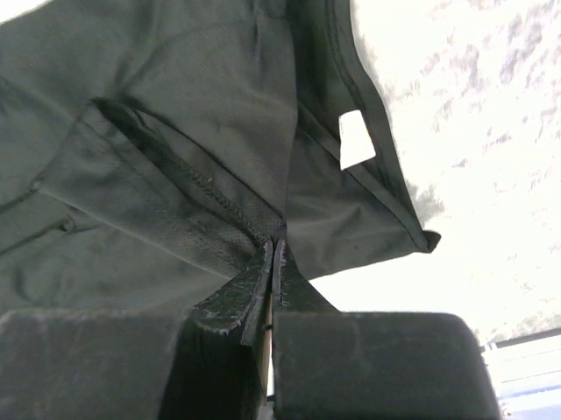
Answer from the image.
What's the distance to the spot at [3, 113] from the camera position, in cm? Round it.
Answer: Depth: 21 cm.
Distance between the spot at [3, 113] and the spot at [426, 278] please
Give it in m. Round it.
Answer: I'd say 0.31 m.
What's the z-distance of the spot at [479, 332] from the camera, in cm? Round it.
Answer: I'd say 29 cm.
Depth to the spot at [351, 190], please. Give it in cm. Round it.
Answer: The camera is 22 cm from the spot at [351, 190].
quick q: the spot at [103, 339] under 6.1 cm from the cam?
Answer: yes
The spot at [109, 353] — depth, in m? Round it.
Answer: 0.03 m.
